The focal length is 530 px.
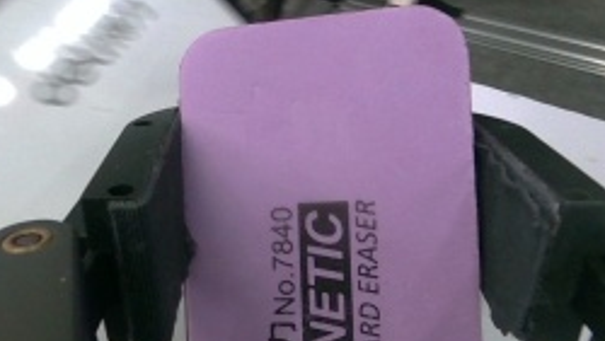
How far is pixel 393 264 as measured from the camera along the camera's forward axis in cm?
9.6

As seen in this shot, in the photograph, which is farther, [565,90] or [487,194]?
[565,90]

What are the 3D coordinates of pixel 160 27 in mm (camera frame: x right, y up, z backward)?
(-32, 32, -121)

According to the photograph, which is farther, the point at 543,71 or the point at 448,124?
the point at 543,71

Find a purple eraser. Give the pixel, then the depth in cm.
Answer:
(332,262), 9.7 cm

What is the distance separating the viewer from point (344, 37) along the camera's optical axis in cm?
9.6

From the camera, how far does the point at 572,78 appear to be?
45.54 inches

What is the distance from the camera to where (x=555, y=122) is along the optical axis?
0.349m

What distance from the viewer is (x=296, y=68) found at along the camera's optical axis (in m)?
0.096

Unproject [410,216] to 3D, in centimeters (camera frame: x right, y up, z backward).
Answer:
(2.0, -0.8, -9.6)

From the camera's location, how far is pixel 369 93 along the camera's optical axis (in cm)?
9.5

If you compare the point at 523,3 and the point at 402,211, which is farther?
the point at 523,3

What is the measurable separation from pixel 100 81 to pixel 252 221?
0.048 m

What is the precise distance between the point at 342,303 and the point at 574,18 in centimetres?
132.2

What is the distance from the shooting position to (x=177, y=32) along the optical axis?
4.83 inches

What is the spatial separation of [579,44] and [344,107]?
1277mm

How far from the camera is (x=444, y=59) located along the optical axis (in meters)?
0.095

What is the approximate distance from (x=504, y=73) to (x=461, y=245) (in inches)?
48.47
